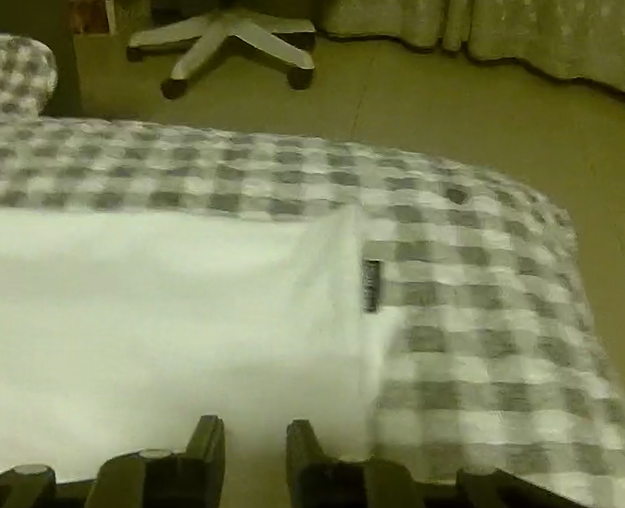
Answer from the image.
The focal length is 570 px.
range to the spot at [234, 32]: 145.3 cm
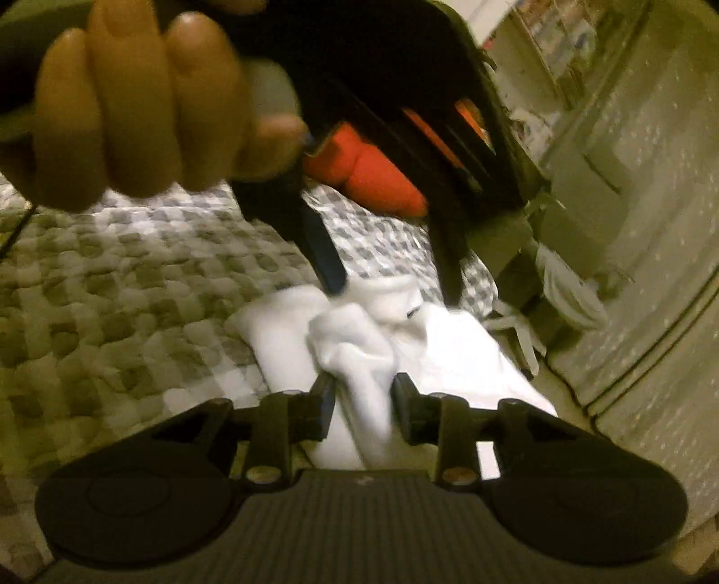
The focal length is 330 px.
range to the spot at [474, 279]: 60.0 cm
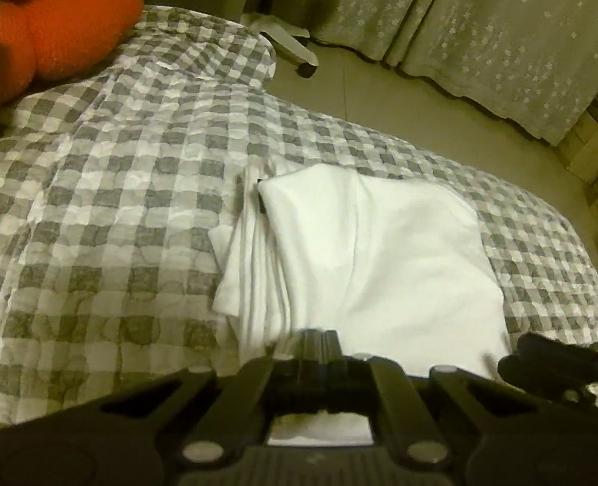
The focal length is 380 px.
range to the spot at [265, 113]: 34.6 cm
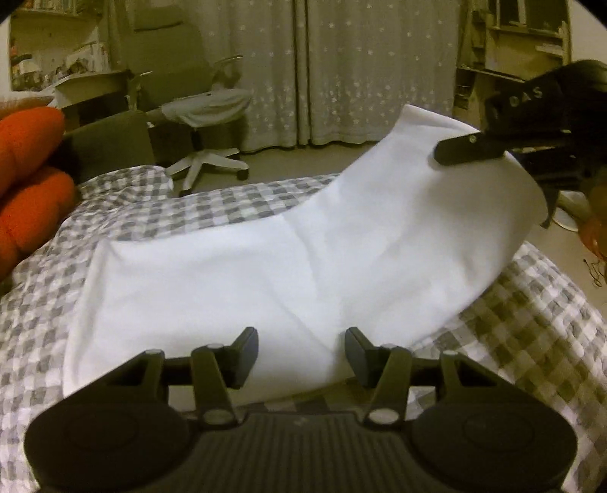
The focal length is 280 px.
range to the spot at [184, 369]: 8.5 cm
